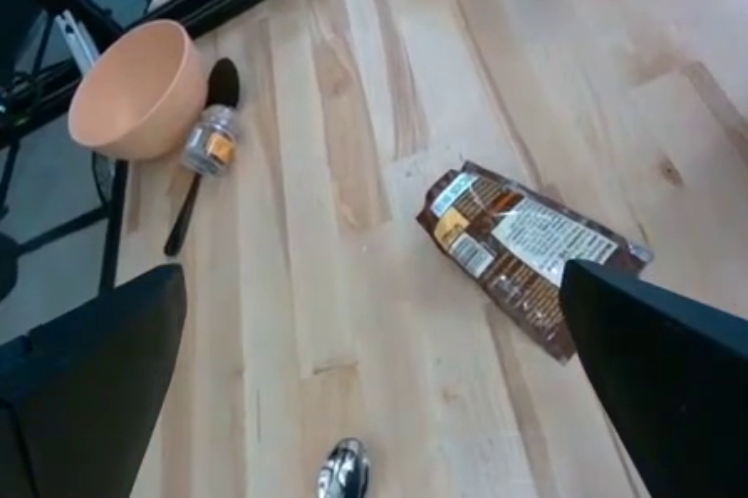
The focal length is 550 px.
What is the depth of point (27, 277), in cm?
206.7
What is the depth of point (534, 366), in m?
0.30
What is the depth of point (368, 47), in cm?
49.5
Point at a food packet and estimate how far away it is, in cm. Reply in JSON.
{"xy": [502, 228], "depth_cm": 33.1}
